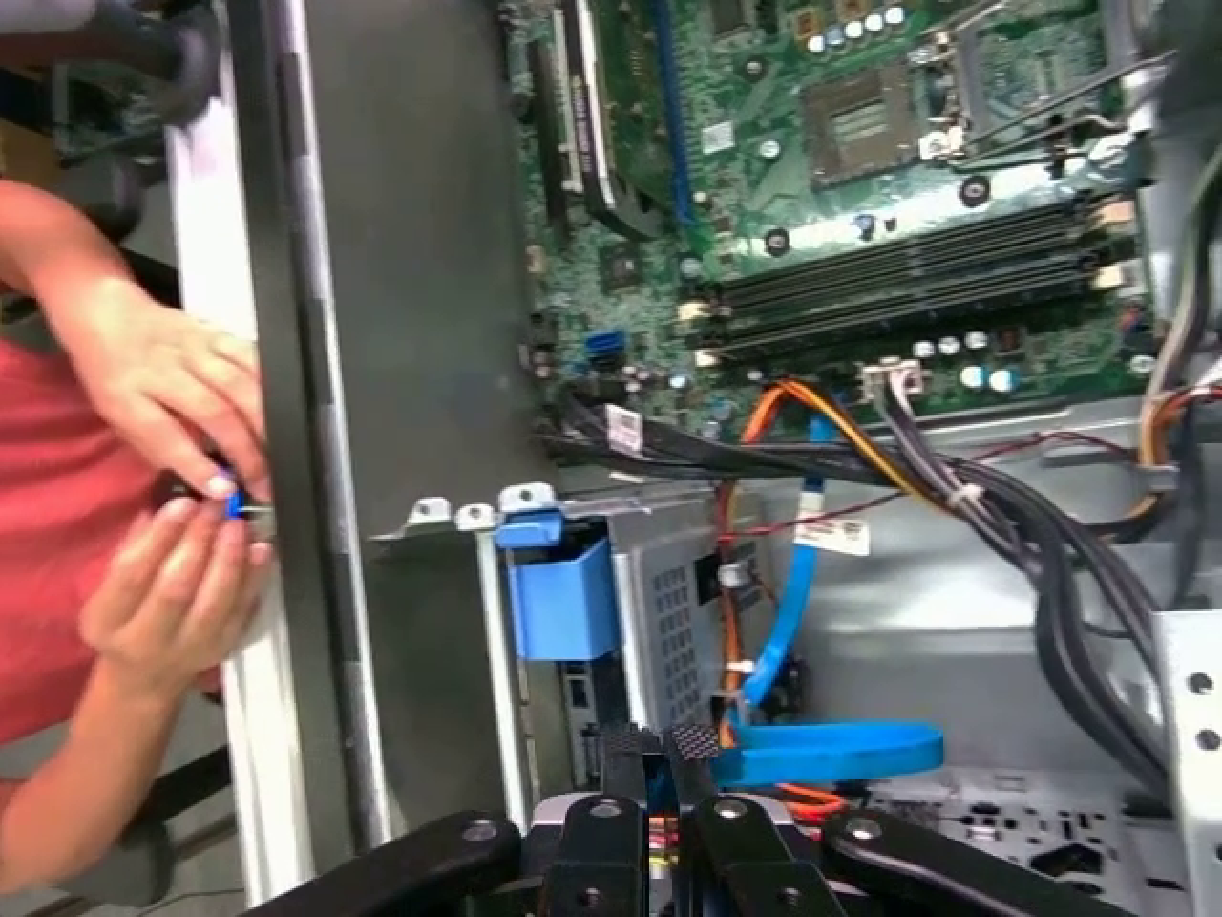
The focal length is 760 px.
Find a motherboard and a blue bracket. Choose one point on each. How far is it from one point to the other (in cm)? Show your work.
Motherboard: pixel (842, 191), depth: about 30.2 cm
Blue bracket: pixel (825, 753), depth: about 17.0 cm
Gap across the image: about 18.0 cm
Depth gap = 30.2 - 17.0 = 13.2 cm
Distance = sqrt(gap across the image^2 + depth gap^2) = sqrt(18.0^2 + 13.2^2) = 22.3 cm
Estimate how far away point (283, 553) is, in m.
0.23
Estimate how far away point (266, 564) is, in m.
0.49
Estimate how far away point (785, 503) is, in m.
0.31
